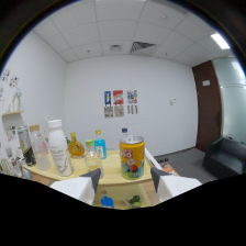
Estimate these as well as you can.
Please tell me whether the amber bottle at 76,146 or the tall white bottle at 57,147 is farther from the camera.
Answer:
The amber bottle sits farther back.
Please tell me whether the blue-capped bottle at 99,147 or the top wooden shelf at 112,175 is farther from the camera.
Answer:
The blue-capped bottle sits farther back.
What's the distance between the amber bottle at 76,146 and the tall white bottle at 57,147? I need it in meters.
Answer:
They're about 0.120 meters apart.
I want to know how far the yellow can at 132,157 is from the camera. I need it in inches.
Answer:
Roughly 7.2 inches from the viewpoint.
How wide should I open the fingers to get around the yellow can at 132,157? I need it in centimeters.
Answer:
4.8 centimeters, roughly.
